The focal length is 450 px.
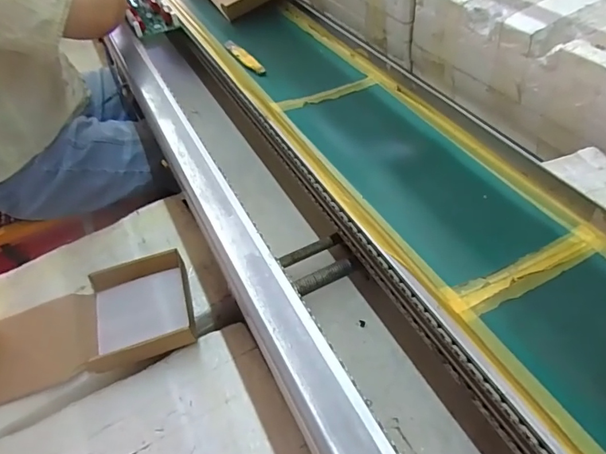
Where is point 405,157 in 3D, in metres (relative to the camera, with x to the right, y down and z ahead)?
(0.128, -0.087, 0.560)

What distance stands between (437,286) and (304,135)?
271 mm

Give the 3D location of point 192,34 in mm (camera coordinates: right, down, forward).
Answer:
(-212, -371, 861)

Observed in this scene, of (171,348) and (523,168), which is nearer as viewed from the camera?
(523,168)

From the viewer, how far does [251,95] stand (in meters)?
0.679

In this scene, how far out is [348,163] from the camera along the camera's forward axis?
558mm

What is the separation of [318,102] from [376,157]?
146 mm

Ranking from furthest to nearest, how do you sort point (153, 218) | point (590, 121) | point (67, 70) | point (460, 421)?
point (67, 70)
point (153, 218)
point (590, 121)
point (460, 421)

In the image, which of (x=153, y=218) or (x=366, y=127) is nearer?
(x=366, y=127)

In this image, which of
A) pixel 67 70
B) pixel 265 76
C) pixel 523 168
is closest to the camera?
pixel 523 168

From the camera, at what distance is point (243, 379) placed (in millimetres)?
626

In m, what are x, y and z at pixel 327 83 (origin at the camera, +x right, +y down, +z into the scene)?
(0.037, -0.222, 0.692)

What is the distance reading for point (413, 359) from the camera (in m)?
0.490

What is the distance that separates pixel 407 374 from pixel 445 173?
0.773 feet

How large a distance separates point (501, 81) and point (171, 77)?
702 millimetres

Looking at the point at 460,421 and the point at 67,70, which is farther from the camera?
the point at 67,70

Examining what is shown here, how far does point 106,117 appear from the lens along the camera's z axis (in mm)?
1085

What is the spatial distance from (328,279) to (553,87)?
1.378ft

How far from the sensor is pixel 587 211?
0.454 metres

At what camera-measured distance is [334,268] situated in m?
0.539

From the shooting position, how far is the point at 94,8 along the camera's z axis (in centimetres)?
78.1

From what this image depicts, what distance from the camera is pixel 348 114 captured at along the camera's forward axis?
2.054 ft

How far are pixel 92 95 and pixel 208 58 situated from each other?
0.438m
